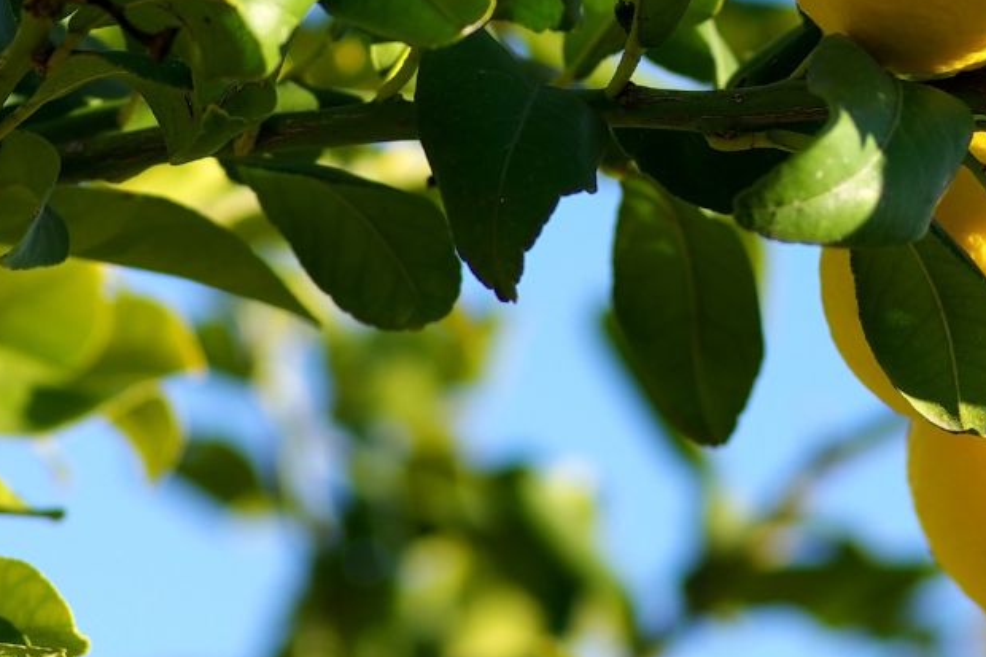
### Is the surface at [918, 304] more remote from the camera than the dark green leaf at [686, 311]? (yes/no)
no

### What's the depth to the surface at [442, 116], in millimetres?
roughly 633 mm

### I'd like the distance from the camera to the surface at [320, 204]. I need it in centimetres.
roughly 71.5 cm

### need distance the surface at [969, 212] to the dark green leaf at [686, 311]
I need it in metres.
roughly 0.097 m

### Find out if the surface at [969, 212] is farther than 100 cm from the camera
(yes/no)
no

